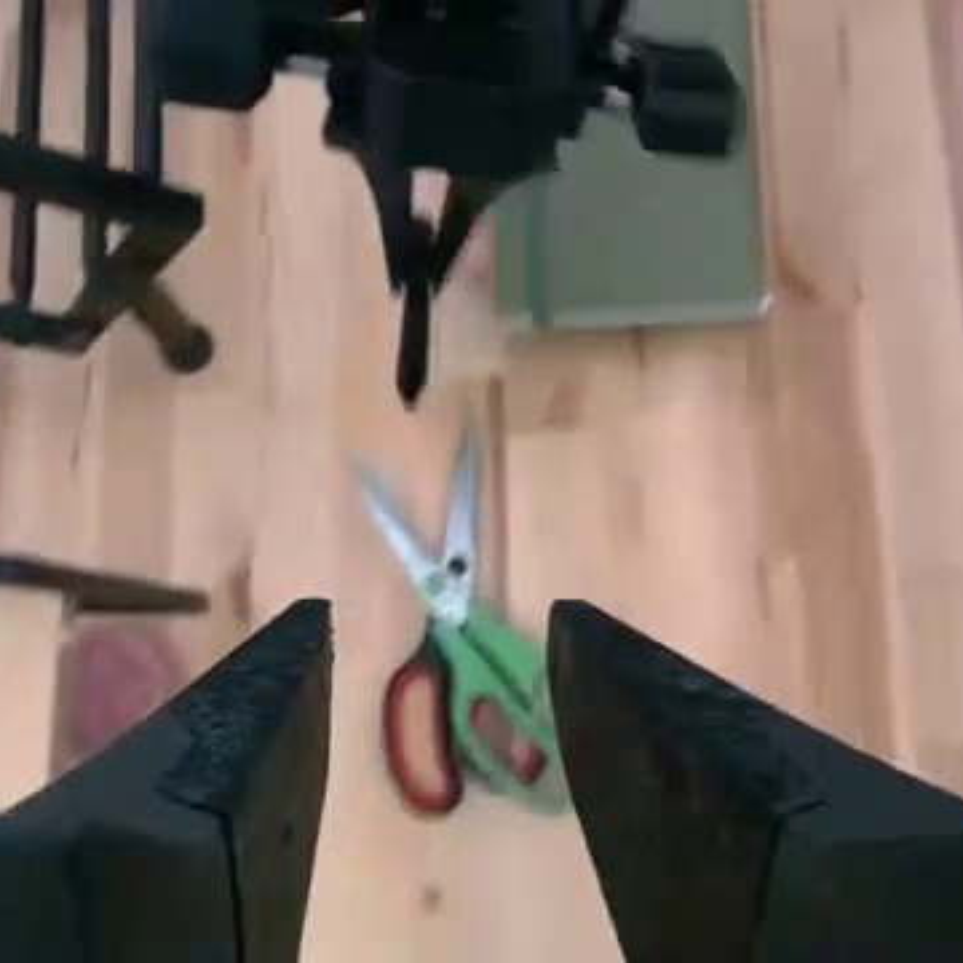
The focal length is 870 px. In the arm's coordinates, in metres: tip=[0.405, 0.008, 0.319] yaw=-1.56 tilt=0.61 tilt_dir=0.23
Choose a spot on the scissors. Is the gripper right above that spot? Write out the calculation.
Scissors: at (448, 667)
Going straight down, the gripper lands at: (492, 688)
Gap right in the picture ≈ -0.021 m
Gap up in the picture ≈ 0.010 m
Picture right, in the arm's axes = (cos(yaw), sin(yaw)) = (cos(-1.56), sin(-1.56)) = (0.011, -1.000)
Picture up, in the arm's axes = (-sin(yaw), cos(yaw)) = (1.000, 0.011)
Move = gap right × picture right + gap up × picture up = -0.021 × (0.011, -1.000) + 0.010 × (1.000, 0.011) = (0.010, 0.021) m
Target = tip + move = (0.405, 0.008) + (0.010, 0.021) = (0.415, 0.029) m
Distance to move = √(0.010² + 0.021²) = 0.023 m
Lined up (within 0.02 m)? 0.023 ≥ 0.02, so no
